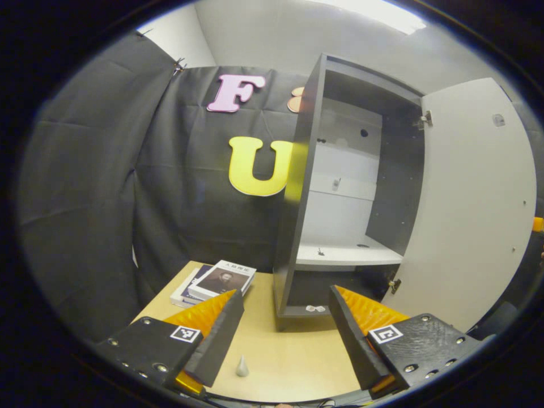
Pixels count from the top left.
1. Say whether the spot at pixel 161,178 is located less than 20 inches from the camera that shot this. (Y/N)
N
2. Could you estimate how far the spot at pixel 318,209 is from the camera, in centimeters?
around 70.0 centimeters
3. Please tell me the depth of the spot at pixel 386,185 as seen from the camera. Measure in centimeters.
around 61.5 centimeters
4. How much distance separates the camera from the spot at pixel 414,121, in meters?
around 0.425 meters
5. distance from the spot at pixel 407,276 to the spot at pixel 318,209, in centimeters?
around 43.9 centimeters
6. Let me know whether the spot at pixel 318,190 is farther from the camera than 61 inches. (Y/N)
N
